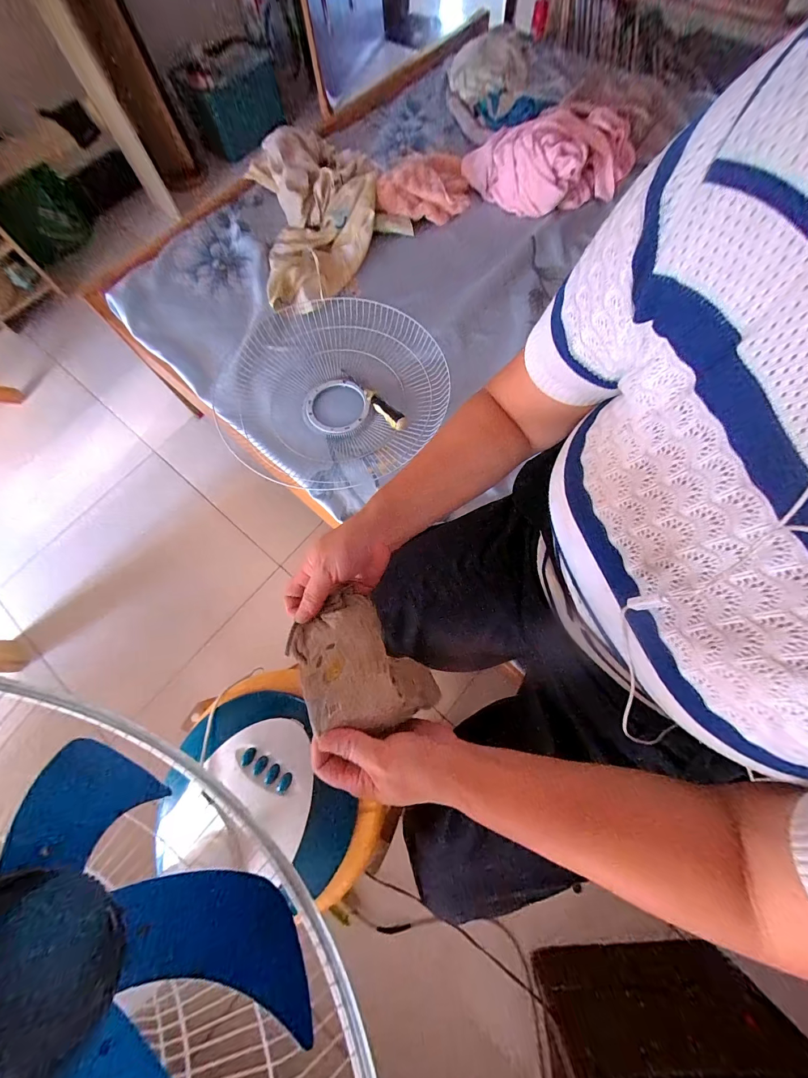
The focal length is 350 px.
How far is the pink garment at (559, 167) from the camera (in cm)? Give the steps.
Opposite edges: (462, 174), (631, 138)
Physical size ~ 41.2 cm
Size in the image = sqrt((631 - 462)**2 + (174 - 138)**2) = 173 px
Distance from the camera = focal length * physical size / size in the image = 350 * 41.2 / 173 = 83.4 cm
